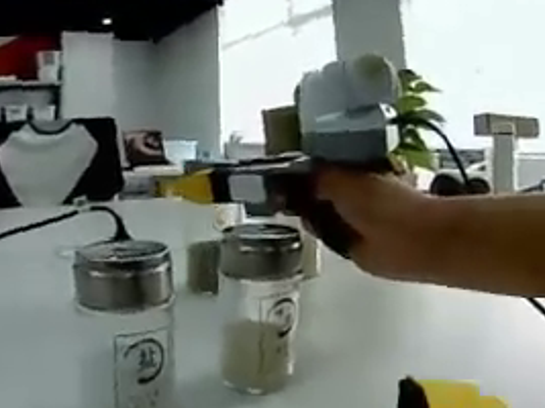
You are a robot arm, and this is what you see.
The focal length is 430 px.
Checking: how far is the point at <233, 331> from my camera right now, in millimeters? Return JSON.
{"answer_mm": 215}
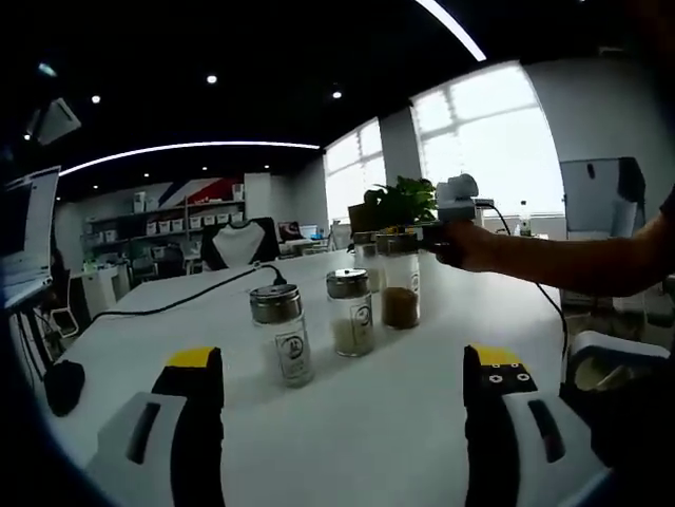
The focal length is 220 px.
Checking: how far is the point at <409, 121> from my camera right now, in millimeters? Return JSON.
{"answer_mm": 2524}
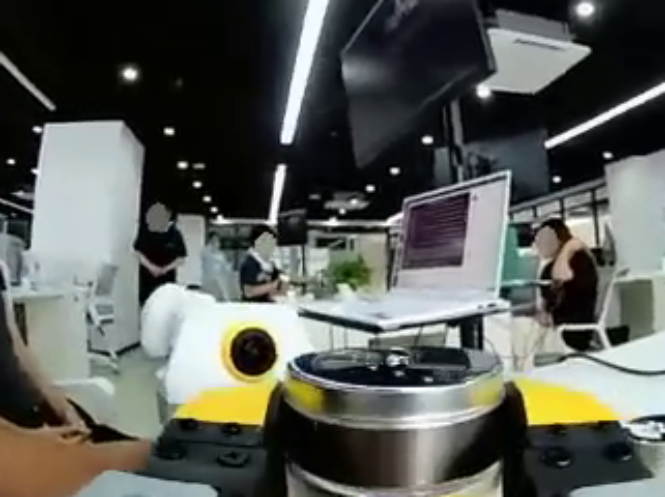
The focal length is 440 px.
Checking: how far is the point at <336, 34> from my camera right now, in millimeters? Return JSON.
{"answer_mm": 3386}
